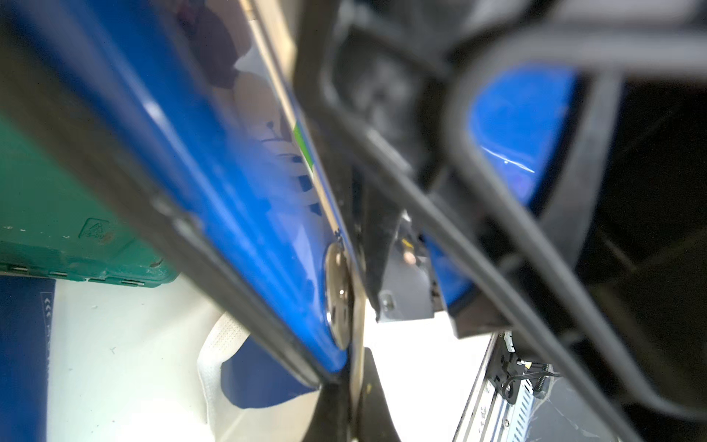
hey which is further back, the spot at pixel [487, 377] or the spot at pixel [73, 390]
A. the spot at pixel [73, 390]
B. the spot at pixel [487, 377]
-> B
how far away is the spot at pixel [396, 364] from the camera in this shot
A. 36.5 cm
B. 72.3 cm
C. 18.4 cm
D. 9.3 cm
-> A
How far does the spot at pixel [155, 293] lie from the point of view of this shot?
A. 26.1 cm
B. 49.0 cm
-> A
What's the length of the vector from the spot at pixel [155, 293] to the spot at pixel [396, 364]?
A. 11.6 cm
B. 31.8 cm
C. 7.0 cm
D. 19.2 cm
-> B
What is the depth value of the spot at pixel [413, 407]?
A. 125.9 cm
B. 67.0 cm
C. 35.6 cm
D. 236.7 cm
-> C
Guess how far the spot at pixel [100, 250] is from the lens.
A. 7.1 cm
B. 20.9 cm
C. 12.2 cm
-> B
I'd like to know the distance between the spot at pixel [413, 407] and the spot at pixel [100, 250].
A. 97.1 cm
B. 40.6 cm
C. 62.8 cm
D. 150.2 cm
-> B
